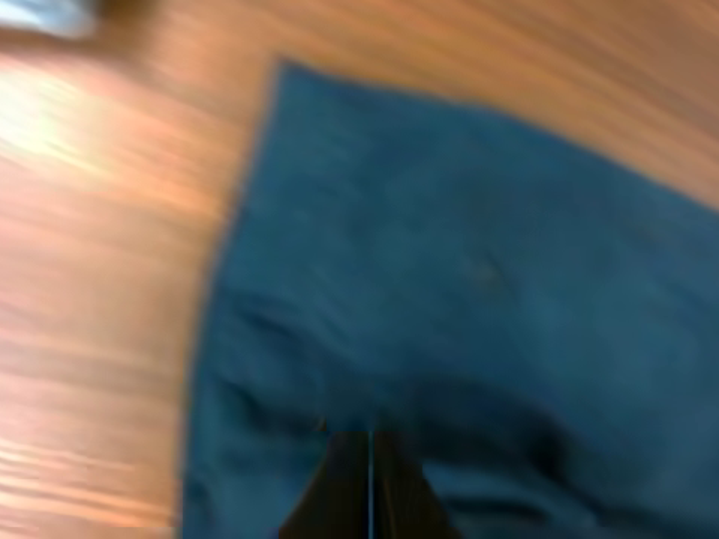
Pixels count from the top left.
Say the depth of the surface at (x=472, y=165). roughly 25.0 cm
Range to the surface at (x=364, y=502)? roughly 7.3 cm
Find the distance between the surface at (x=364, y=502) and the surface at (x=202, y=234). roughly 17.5 cm
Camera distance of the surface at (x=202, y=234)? roughly 22.5 cm
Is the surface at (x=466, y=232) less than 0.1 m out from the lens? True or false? false
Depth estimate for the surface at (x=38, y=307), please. roughly 21.3 cm
